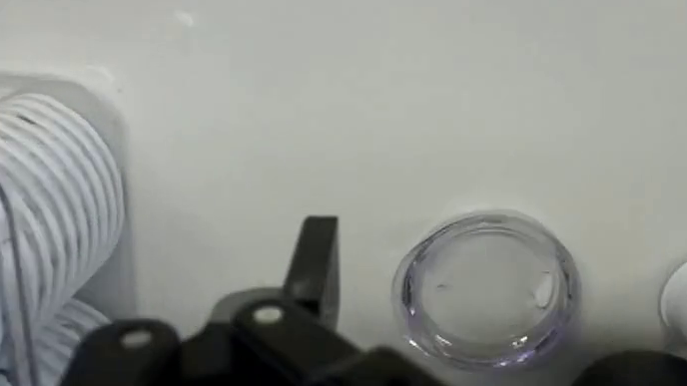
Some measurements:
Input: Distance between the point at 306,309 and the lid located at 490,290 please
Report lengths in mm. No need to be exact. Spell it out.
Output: two hundred nineteen millimetres
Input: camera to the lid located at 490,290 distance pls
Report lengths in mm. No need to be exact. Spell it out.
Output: three hundred twenty-nine millimetres
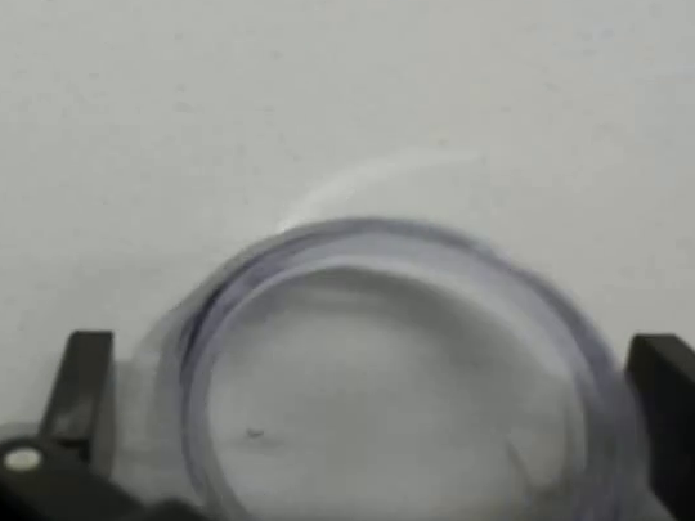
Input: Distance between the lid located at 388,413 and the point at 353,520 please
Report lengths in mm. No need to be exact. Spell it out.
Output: twenty-three millimetres
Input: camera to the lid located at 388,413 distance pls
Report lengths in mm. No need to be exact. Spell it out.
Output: one hundred seventy-nine millimetres
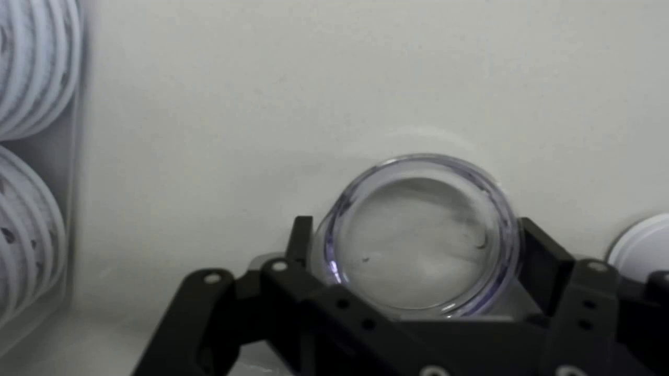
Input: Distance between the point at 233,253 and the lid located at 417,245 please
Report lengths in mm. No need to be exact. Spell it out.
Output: eighty-eight millimetres
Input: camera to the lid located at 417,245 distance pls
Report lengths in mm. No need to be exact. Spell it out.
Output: one hundred seventy-five millimetres
